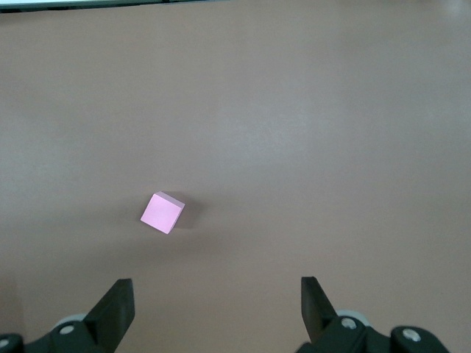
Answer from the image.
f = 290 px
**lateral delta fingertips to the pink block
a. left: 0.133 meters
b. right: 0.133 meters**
a. left: 0.133 meters

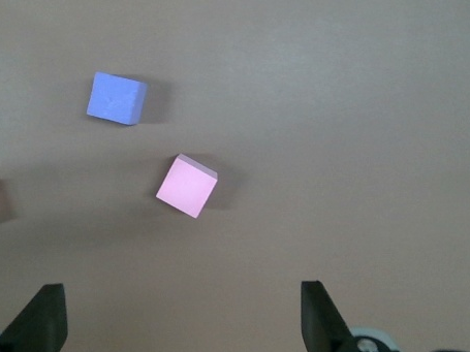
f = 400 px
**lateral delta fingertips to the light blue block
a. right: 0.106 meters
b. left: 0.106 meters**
b. left: 0.106 meters

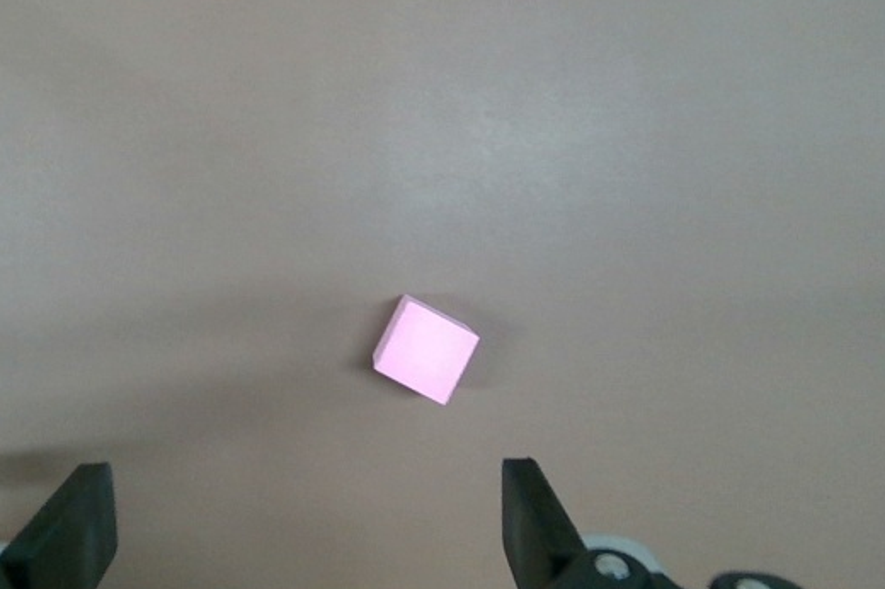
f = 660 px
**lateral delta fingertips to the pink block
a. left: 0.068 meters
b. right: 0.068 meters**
b. right: 0.068 meters

